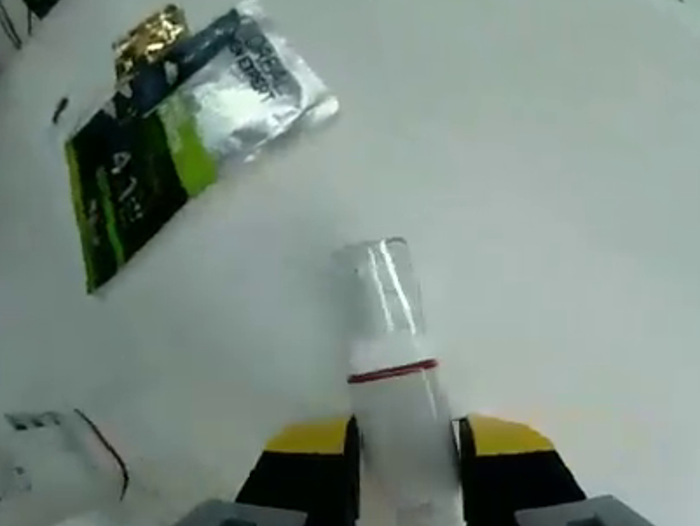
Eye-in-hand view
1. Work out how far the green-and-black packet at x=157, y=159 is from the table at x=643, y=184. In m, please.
0.24
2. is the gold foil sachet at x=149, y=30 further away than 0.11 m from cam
Yes.
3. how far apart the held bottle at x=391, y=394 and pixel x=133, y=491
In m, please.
0.15
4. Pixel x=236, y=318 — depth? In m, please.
0.15
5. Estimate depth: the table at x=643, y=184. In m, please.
0.13
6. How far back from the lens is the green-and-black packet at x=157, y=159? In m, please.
0.17
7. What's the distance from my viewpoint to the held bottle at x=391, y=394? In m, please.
0.10
